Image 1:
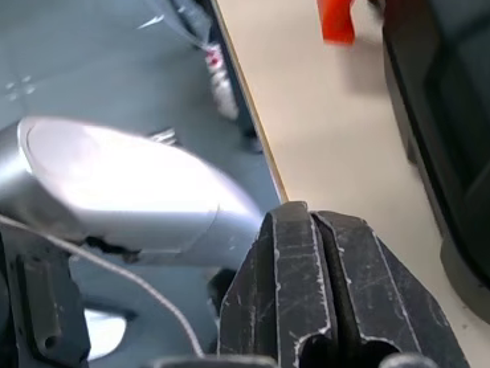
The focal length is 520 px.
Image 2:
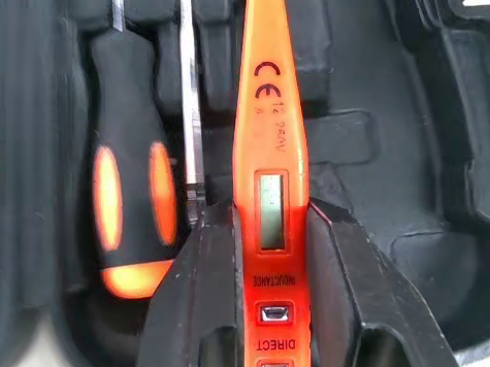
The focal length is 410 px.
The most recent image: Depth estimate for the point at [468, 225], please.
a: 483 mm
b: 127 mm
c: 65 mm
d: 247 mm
b
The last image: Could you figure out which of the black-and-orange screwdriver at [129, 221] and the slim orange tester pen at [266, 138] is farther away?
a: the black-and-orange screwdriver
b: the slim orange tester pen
a
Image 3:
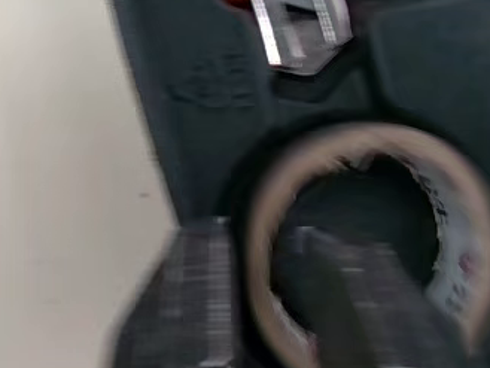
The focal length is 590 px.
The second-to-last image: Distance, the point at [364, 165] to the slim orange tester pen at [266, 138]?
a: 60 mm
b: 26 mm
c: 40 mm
a
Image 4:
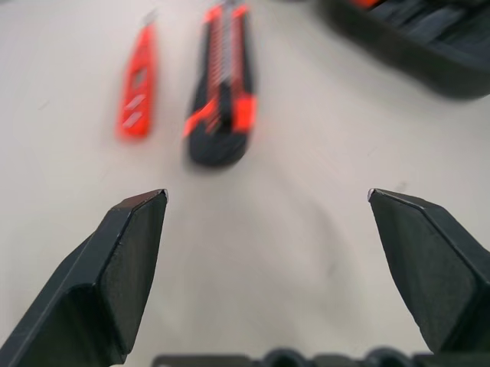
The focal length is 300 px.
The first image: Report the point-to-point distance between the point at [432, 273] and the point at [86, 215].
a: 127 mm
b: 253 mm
b
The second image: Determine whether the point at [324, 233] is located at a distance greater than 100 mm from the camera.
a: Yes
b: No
b
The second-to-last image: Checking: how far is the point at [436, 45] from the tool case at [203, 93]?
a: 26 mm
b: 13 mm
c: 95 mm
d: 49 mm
d
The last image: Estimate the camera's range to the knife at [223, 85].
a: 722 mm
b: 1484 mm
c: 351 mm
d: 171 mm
d
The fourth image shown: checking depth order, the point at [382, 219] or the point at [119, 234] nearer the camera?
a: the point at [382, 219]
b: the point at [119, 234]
b
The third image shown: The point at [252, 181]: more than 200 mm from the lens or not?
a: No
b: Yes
a
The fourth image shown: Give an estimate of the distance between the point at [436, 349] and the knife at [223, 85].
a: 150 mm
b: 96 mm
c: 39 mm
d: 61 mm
a
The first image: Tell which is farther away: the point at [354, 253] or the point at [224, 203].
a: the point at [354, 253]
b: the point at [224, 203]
b
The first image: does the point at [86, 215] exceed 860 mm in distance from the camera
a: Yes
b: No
b
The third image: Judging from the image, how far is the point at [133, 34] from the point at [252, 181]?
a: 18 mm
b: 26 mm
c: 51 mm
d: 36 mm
d
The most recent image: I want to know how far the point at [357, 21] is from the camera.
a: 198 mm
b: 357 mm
a
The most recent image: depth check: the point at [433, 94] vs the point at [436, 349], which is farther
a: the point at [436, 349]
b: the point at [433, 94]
b
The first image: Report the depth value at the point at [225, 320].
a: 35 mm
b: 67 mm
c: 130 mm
b
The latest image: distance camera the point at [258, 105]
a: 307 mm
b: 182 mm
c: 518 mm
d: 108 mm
b
